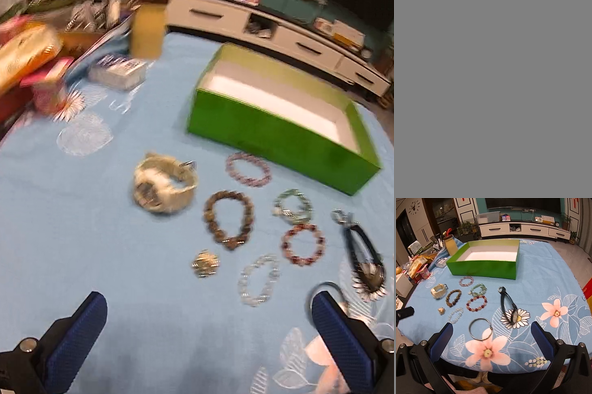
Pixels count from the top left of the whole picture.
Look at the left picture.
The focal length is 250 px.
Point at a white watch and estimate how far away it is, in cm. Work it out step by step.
Position in the image: (164, 187)
Endpoints: (133, 177), (194, 193)
Size in the image = sqrt((194 - 133)**2 + (193 - 177)**2) = 63 px
Real size ~ 6.1 cm
Distance from the camera = focal length * real size / size in the image = 250 * 6.1 / 63 = 24.2 cm
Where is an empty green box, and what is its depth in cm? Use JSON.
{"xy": [273, 139], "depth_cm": 29.7}
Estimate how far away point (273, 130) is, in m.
0.286
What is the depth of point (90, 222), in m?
0.226
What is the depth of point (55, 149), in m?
0.257
